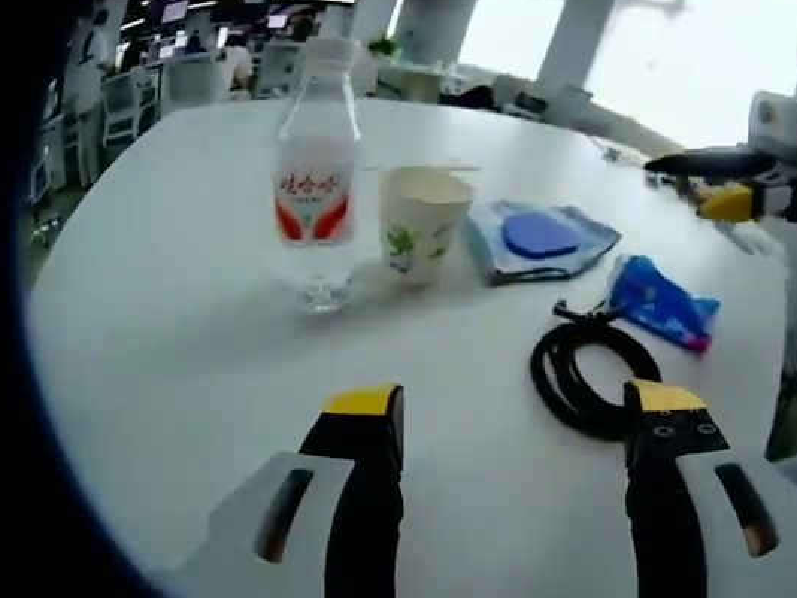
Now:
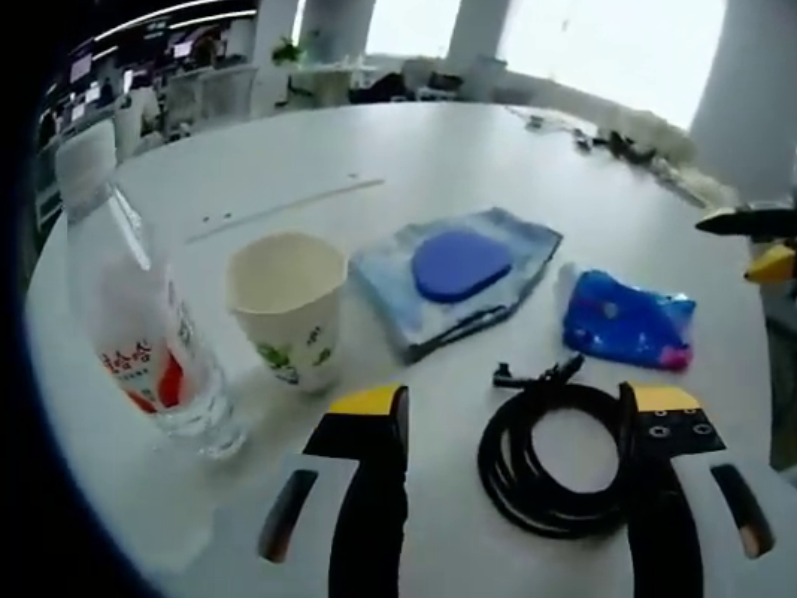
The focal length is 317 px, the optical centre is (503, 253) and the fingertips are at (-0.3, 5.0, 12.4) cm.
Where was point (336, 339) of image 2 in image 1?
[448, 247]
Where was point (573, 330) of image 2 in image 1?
[618, 299]
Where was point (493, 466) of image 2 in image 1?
[542, 367]
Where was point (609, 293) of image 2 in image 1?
[651, 279]
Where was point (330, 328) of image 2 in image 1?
[453, 231]
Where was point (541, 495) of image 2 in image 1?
[578, 397]
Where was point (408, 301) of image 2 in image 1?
[497, 247]
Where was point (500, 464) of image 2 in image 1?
[547, 368]
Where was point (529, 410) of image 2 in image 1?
[574, 338]
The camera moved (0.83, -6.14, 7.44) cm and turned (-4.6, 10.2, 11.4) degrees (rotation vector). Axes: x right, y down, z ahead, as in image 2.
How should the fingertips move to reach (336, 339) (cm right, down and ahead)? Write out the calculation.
Same point in image 1: (448, 247)
Lens distortion: too large to triangulate
Depth by eye ~ 15.6 cm
Right of the camera ~ -9.4 cm
Down from the camera ~ 4.8 cm
From the fingertips = (right, down, depth) - fingertips = (-9.4, 4.8, 15.6) - (-0.3, 5.0, 12.4) = (-9.1, -0.2, 3.2) cm
Between the fingers? no
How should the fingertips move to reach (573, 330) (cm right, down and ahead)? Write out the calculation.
Same point in image 1: (618, 299)
Lens distortion: small
Without the rotation = (618, 299) rotated by (4.6, -10.2, -11.4) degrees = (561, 255)
Disparity in y = 255 - 330 = -75 px
Pixels from centre = 255 - 253 = 2 px
Depth = (focal length * move down - pixels from centre * move ahead) / disparity = (317 * (-6.14) - 2 * 7.44) / (-75) = (-1946.38 - 14.88) / (-75) = -1961.26 / (-75) = 26.2 cm
Right of the camera ~ 6.0 cm
Down from the camera ~ 6.6 cm
From the fingertips = (right, down, depth) - fingertips = (6.0, 6.6, 26.2) - (-0.3, 5.0, 12.4) = (6.3, 1.6, 13.8) cm
Between the fingers? no
